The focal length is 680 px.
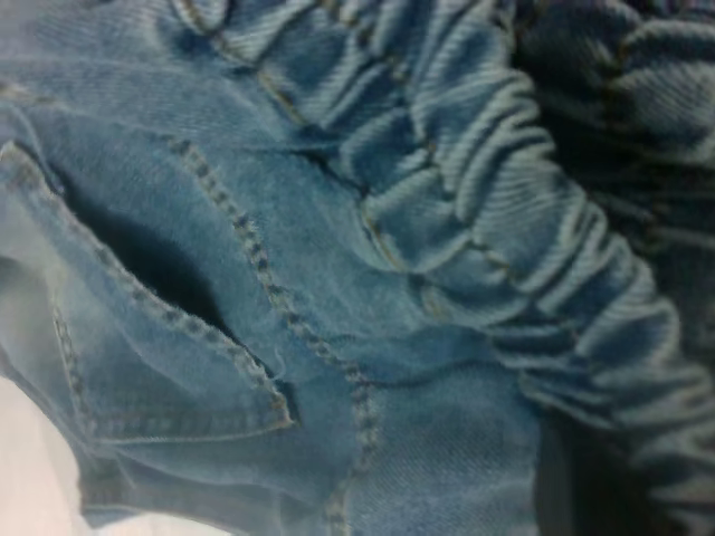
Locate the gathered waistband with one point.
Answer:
[514, 222]

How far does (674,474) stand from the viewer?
9.7 cm
